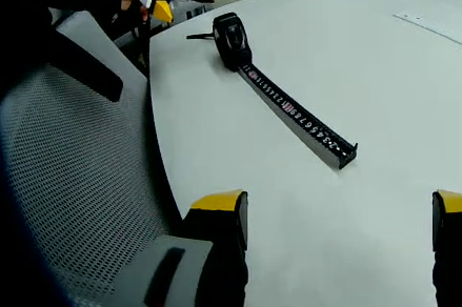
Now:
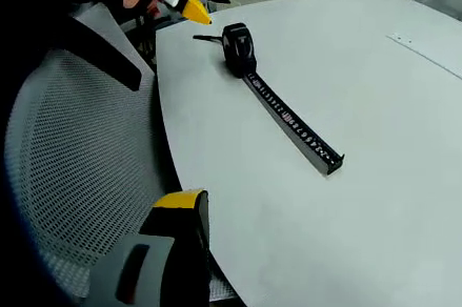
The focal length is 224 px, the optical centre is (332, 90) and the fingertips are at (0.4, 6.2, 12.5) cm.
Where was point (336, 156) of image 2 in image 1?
[348, 146]
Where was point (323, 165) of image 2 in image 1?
[333, 157]
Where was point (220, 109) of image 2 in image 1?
[216, 106]
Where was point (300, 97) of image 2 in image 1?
[300, 86]
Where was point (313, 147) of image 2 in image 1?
[319, 139]
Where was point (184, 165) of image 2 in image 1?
[176, 170]
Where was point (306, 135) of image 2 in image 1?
[311, 125]
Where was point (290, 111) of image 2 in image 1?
[292, 101]
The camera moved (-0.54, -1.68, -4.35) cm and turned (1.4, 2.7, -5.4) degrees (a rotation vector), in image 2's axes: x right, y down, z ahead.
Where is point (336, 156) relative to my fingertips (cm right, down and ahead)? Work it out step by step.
In image 1: (348, 146)
Lens distortion: small
With the camera's turn undone = (348, 146) rotated by (-1.4, -2.7, 5.4) degrees = (332, 153)
Parallax in x = 332 - 336 = -4 px, too small to triangulate
Depth ≈ 26.4 cm
Right of the camera ≈ 0.4 cm
Down from the camera ≈ 8.0 cm
Offset = (right, down, depth) - fingertips = (0.4, 8.0, 26.4) - (0.4, 6.2, 12.5) = (0.0, 1.8, 13.9) cm
Would the fingertips close on that exact spot? no
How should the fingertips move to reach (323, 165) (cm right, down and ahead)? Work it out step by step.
In image 1: (333, 157)
Lens distortion: small
With the camera's turn undone = (333, 157) rotated by (-1.4, -2.7, 5.4) degrees = (316, 162)
Parallax in x = 316 - 323 = -7 px, too small to triangulate
Depth ≈ 26.0 cm
Right of the camera ≈ -1.1 cm
Down from the camera ≈ 9.1 cm
Offset = (right, down, depth) - fingertips = (-1.1, 9.1, 26.0) - (0.4, 6.2, 12.5) = (-1.5, 2.9, 13.5) cm
Would the fingertips close on that exact spot? no
